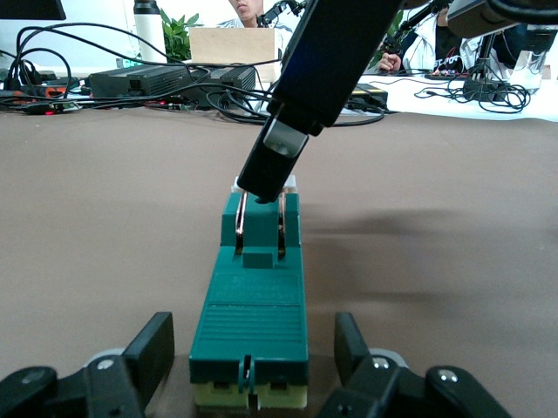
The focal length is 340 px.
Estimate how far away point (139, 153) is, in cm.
40.0
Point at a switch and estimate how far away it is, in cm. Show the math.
Position in the image: (253, 304)
Edge pixels: (205, 295), (304, 292)
Size in pixels = √((304 − 205)² + (295 − 292)²) = 99 px
Actual size ≈ 4.3 cm
Depth = focal length × actual size / size in pixels = 340 × 4.3 / 99 = 14.8 cm
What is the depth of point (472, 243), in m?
0.238
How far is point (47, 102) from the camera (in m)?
0.592
